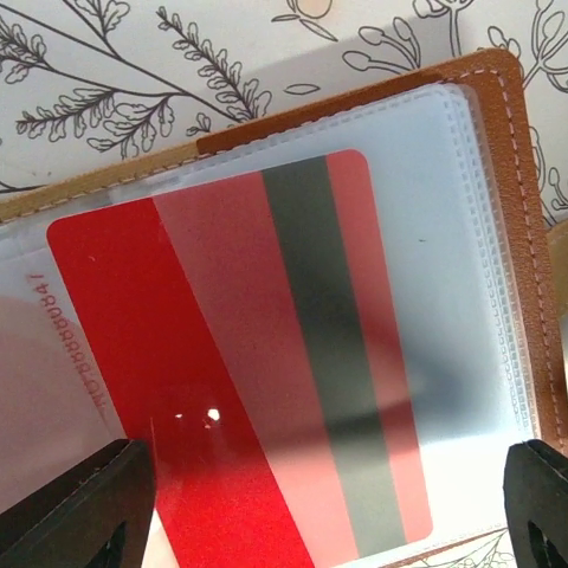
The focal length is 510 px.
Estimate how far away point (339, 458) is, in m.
0.10
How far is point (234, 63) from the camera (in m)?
0.09
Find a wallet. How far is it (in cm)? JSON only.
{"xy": [269, 302], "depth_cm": 9.1}
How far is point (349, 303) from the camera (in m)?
0.09
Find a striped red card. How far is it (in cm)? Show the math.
Location: (226, 272)
Opposite edges: (119, 410), (399, 343)
Size in pixels = √((399 − 119)² + (410 − 343)²) = 288 px
Real size ≈ 5.3 cm
Distance from the camera = focal length × real size ÷ size in pixels = 510 × 5.3 ÷ 288 = 9.4 cm
